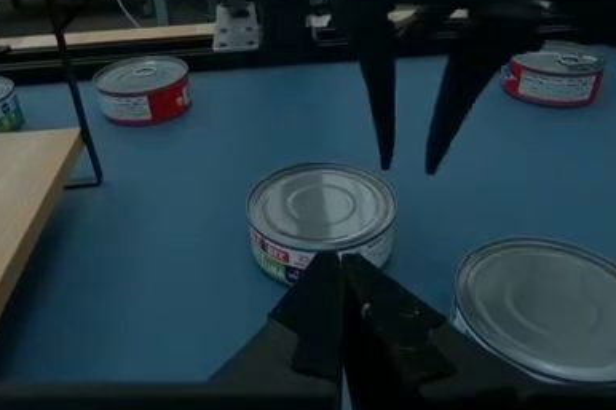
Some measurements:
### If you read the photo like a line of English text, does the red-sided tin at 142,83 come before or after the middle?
before

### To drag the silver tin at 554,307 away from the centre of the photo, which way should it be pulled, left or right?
right

